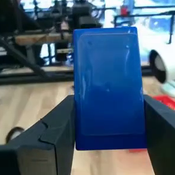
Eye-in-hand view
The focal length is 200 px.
Question: Estimate the physical length of the blue block @ (109, 88) from the picture. [centimetres] Round it. Leave out the unit.
Answer: 6

Question: The blue block @ (109, 88) is how far from the camera (centimetres)? Round it. Leave out the unit.
Answer: 9

Question: Give me the width of the blue block @ (109, 88), please. [centimetres] Round it. Leave out the unit.
Answer: 3

